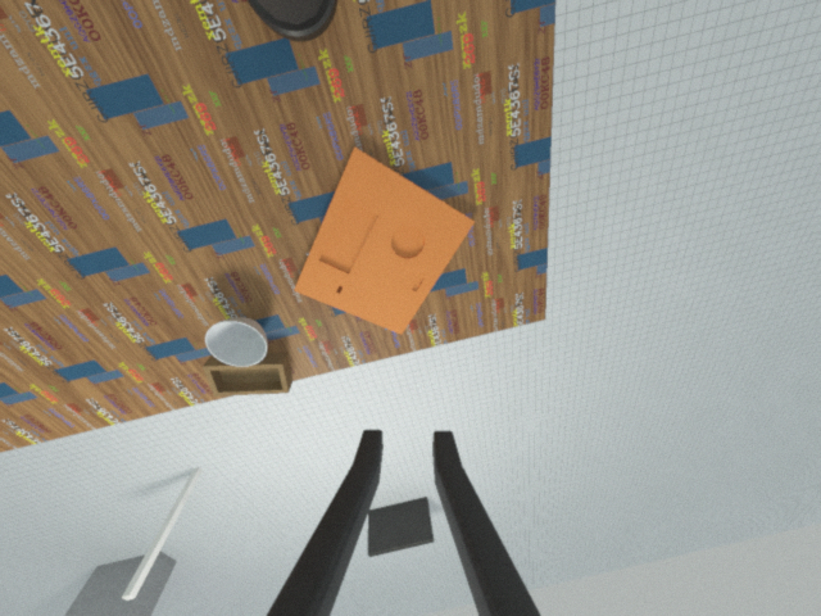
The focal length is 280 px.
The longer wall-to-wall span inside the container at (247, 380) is 103 mm.
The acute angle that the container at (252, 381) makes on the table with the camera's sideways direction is 3°.
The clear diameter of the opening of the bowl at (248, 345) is 79 mm.
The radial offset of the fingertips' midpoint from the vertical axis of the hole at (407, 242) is 32 mm.
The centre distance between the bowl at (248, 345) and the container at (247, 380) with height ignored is 83 mm.
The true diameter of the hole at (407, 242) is 47 mm.
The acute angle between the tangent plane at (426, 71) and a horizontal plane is 0°.
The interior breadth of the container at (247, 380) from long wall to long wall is 48 mm.
